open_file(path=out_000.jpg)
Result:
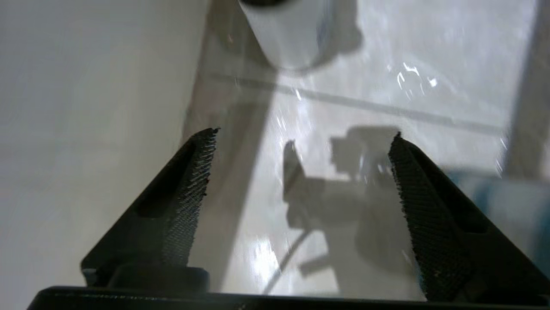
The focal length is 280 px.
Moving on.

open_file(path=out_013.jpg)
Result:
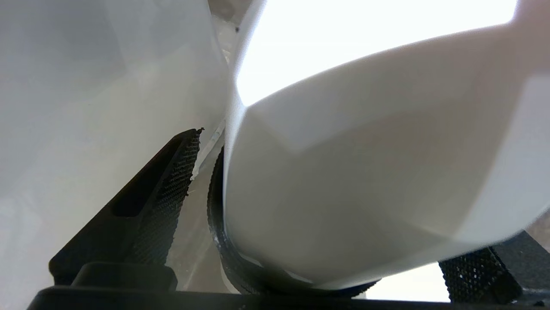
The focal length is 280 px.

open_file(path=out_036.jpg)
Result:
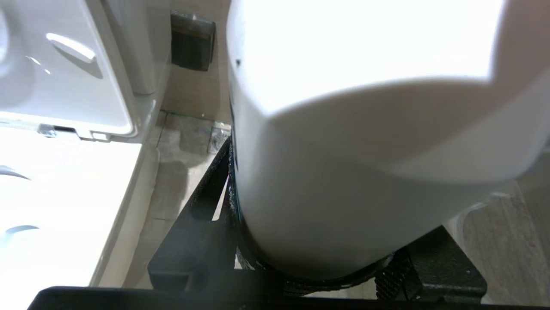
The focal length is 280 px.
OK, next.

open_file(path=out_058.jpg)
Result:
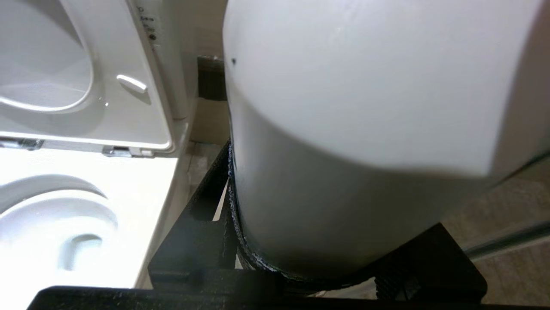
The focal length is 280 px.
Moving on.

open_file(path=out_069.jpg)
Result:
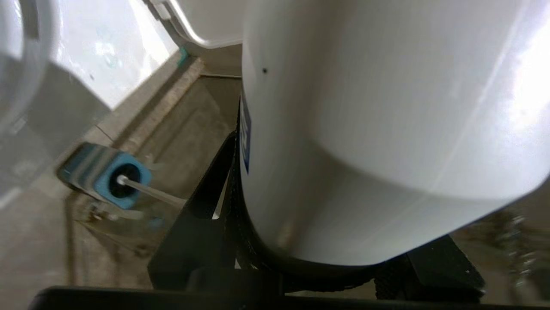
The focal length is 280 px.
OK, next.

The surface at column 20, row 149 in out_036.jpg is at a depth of 42.1 cm.
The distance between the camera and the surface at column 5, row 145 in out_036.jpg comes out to 41.7 cm.
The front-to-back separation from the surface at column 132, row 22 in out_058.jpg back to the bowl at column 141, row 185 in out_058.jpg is 16.9 cm.
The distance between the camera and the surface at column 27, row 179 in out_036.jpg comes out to 42.7 cm.
